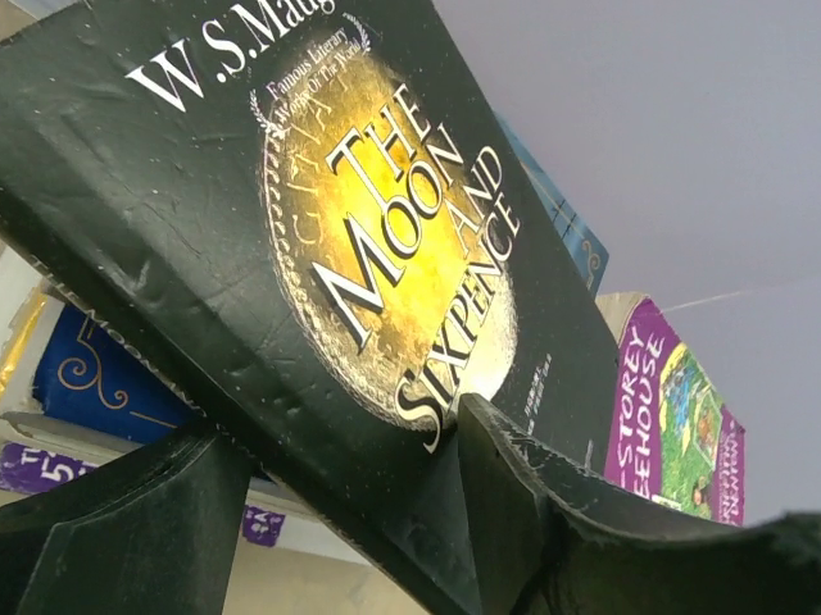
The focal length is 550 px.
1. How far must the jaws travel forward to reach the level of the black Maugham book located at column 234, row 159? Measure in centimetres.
2cm
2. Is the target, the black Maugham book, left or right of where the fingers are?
Left
